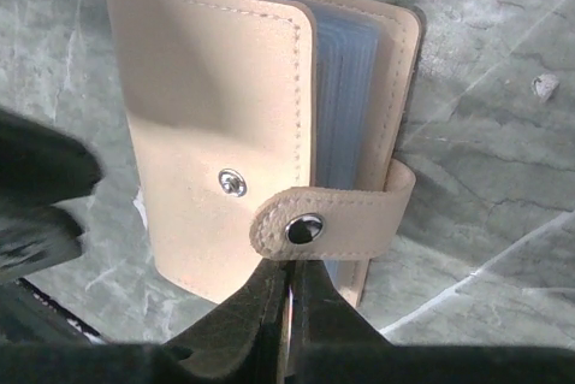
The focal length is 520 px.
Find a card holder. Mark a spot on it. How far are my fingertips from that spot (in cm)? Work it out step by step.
Where the fingertips would meet: pixel (295, 255), depth ≈ 14.9 cm
Card holder: pixel (223, 52), depth ≈ 12.1 cm
Ahead = object depth - fingertip depth = 12.1 - 14.9 = -2.8 cm
Right of the fingertips ≈ -1.6 cm
Down from the fingertips ≈ -5.0 cm
Distance = sqrt(ahead^2 + right^2 + down^2) = sqrt((-2.8)^2 + (-1.6)^2 + (-5.0)^2) = 5.9 cm
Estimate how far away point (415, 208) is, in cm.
15.2
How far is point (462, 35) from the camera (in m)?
0.123
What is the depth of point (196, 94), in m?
0.132
